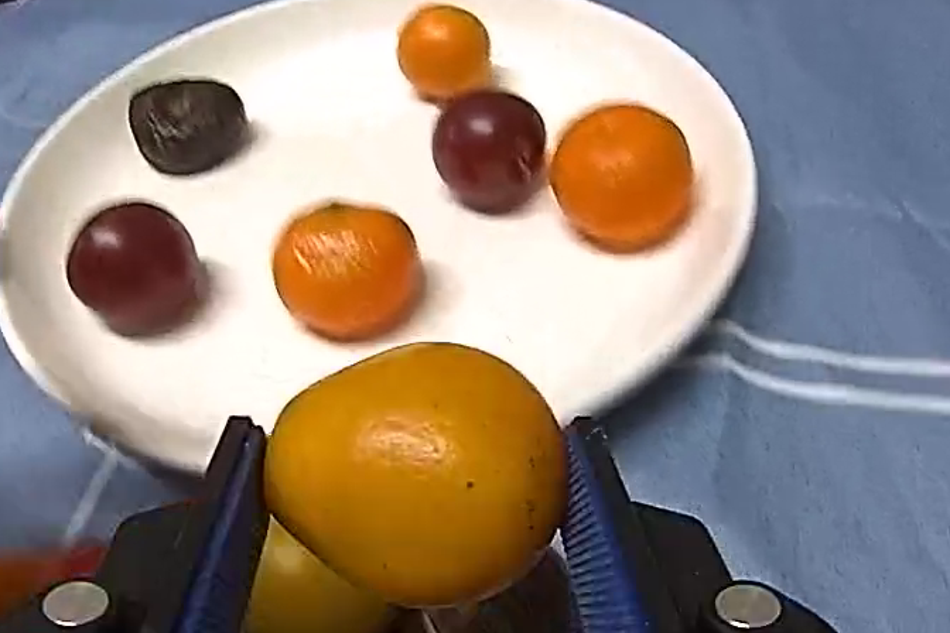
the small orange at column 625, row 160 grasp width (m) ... 0.044
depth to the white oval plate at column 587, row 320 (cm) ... 25.3
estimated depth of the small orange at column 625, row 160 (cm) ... 25.7
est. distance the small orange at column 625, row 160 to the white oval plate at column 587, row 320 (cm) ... 4.9
